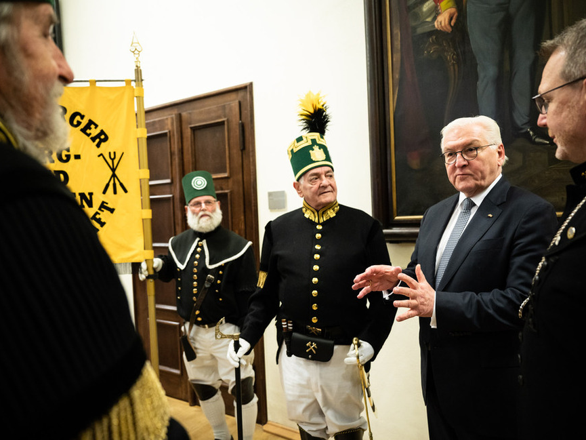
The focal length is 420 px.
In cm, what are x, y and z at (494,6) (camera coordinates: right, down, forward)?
(109, -115, 226)

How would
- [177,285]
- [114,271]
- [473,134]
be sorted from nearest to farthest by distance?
[114,271] < [473,134] < [177,285]

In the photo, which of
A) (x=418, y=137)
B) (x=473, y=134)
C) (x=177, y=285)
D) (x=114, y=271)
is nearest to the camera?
(x=114, y=271)

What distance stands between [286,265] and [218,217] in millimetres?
1063

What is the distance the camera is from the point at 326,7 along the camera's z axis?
2955 millimetres

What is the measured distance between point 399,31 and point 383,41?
0.36 ft

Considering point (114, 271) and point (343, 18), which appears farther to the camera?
point (343, 18)

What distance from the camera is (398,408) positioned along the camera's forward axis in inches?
108

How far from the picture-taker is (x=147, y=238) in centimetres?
286

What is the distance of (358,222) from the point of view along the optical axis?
220 centimetres

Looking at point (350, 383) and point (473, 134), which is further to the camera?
point (350, 383)

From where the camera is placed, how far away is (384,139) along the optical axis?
2645 millimetres

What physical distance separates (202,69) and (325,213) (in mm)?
2159

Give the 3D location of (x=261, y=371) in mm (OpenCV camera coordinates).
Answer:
(-250, 1223, 3420)

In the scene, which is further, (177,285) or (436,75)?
(177,285)

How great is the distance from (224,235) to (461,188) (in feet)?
6.00

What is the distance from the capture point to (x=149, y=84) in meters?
4.15

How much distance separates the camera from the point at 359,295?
5.70 feet

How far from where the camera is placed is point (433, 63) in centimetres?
248

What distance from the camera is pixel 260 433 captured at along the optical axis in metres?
3.35

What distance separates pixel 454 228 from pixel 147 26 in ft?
12.1

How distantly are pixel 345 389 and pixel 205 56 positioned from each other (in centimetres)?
293

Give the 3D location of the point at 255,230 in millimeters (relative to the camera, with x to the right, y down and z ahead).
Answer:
(-302, 82, 3447)
